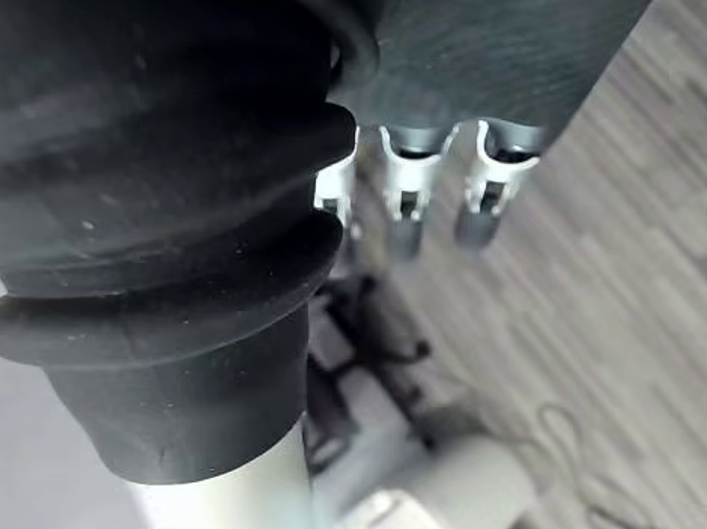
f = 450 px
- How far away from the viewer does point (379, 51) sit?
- 7.6 centimeters
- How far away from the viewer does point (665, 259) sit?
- 78.2 centimeters
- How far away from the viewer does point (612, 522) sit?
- 131.2 centimeters
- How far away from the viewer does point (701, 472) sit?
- 93.9 centimeters
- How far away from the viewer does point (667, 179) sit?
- 71.5 centimeters
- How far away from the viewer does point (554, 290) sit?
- 104.9 centimeters
